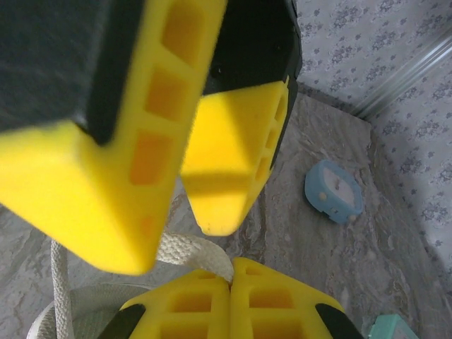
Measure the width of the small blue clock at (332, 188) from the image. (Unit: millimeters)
Approx. 101mm.
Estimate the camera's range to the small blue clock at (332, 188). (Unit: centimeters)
Approx. 43.9cm.
